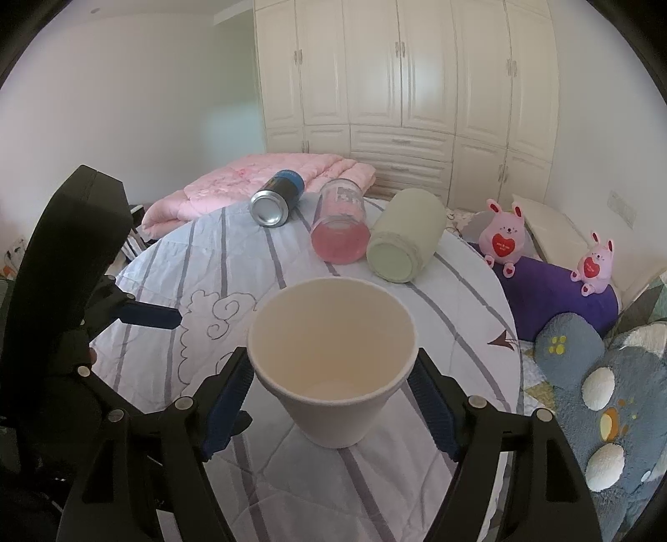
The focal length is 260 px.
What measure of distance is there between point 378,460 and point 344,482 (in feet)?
0.08

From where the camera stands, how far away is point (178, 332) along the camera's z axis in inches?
8.64

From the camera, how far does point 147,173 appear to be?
6.032ft

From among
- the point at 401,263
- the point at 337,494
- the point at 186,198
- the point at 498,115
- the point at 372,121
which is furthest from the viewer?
the point at 372,121

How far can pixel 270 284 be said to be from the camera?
0.27 meters

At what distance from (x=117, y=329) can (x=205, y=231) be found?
0.22 m

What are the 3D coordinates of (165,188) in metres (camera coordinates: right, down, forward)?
(-1.653, -0.988, 2.099)

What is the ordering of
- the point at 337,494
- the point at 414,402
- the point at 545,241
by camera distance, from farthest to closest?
1. the point at 545,241
2. the point at 414,402
3. the point at 337,494

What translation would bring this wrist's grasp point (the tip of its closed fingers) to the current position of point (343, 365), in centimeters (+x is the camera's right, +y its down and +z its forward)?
(0.8, 0.9, 1.4)

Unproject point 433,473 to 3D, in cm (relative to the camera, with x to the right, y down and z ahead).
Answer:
(6.5, 11.6, 11.8)

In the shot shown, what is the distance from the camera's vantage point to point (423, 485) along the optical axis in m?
0.11

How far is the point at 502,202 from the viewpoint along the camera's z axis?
149.9 cm

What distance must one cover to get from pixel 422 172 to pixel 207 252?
5.788 feet

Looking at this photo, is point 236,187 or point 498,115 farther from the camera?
point 498,115

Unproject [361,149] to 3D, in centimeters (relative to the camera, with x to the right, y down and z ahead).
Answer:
(25.1, -103.3, 174.6)

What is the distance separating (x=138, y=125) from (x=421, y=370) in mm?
2749

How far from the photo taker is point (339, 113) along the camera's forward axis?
64.02 inches

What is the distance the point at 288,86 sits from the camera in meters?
1.60

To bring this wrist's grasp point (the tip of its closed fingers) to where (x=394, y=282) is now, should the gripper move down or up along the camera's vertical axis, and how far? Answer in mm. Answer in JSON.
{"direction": "up", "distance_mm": 40}

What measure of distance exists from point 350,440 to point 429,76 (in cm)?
195.8

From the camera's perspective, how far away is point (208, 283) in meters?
0.28

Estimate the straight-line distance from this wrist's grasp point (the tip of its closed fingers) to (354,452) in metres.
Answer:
0.07

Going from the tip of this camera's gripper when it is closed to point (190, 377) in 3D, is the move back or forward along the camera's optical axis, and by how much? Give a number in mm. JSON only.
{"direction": "forward", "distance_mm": 54}

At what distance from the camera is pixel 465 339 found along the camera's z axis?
0.648 feet

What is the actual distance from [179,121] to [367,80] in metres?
1.90

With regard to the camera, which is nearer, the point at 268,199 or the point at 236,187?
the point at 268,199
